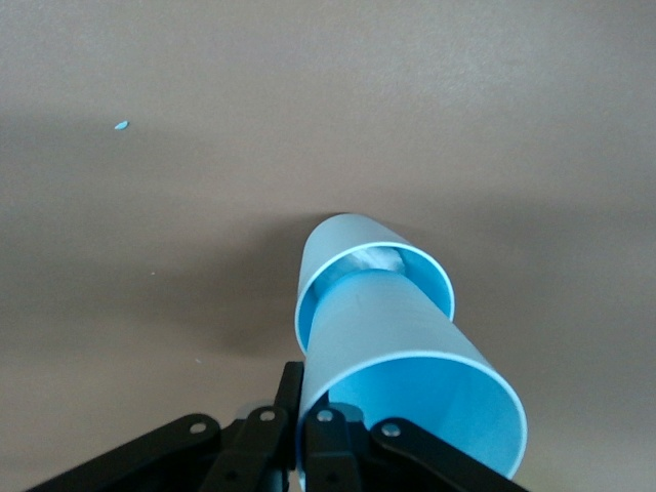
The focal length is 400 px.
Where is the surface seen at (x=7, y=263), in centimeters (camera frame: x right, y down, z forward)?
(-18.9, 0.8, 23.0)

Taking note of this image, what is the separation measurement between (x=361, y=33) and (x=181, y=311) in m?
0.20

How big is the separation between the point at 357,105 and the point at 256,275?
0.392 ft

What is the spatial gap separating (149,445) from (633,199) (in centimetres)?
31.8

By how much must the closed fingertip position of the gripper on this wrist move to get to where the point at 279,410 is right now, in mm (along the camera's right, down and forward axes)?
(-5, -14, -44)

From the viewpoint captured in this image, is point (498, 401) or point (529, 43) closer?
point (498, 401)

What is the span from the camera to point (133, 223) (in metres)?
0.23

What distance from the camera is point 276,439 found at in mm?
105

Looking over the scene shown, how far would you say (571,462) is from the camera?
0.35 meters

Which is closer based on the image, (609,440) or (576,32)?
(576,32)

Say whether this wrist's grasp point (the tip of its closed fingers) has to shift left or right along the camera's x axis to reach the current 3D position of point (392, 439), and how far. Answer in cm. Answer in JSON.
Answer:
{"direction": "right", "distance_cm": 2.7}

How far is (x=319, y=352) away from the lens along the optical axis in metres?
0.14

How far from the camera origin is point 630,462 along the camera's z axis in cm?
36.2

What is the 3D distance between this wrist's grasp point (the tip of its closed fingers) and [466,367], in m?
0.07

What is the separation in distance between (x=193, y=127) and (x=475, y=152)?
16.7cm

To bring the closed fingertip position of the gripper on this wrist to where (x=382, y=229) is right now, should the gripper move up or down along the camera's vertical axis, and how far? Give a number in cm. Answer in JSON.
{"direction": "up", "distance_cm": 7.4}

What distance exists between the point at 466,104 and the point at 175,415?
0.929 ft

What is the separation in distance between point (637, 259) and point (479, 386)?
21.5 centimetres

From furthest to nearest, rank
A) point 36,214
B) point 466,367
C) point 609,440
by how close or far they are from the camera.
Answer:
point 609,440 → point 36,214 → point 466,367

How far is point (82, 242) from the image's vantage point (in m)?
0.23

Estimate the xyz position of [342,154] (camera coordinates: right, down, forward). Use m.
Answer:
(0.007, -0.057, 0.235)

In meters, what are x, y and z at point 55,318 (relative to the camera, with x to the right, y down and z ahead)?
(-0.171, 0.042, 0.245)

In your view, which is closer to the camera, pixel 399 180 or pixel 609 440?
pixel 399 180

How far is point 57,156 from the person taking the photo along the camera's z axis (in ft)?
0.70

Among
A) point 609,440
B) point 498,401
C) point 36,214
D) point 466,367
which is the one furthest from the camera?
point 609,440

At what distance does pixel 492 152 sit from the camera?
24.6 cm

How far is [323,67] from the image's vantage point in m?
0.22
